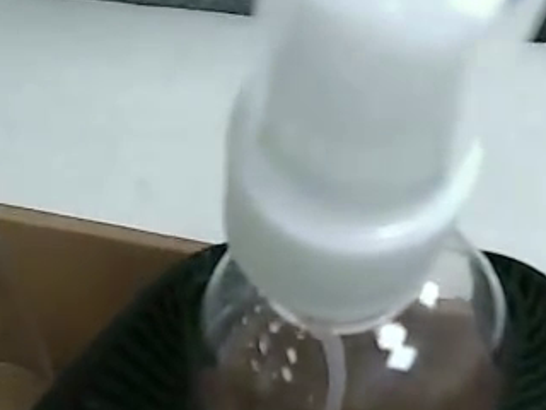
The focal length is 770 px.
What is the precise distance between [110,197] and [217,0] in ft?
0.456

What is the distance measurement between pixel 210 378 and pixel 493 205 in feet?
0.483

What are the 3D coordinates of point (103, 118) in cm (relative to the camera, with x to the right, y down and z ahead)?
(-5.7, -3.0, 27.2)

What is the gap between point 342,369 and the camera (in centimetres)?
10.5

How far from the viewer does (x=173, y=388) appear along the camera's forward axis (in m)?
0.102

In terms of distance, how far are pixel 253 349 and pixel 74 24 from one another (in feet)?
0.791

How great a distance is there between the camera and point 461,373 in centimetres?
10.3

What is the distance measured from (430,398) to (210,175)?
0.507ft

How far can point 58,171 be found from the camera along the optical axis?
252 millimetres

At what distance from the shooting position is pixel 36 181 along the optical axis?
249mm

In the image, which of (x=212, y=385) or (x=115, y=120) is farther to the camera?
(x=115, y=120)

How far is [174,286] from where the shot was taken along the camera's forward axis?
0.388ft

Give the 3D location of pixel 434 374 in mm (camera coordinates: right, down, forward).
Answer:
(22, 23, 104)

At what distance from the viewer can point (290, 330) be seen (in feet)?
0.344

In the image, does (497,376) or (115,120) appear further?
(115,120)

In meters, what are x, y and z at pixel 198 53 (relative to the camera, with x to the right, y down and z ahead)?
(-0.028, -0.058, 0.299)

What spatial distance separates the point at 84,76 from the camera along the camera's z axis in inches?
11.43

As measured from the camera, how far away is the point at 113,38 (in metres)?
0.309

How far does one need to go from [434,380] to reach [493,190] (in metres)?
0.146

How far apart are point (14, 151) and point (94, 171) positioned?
2.9cm
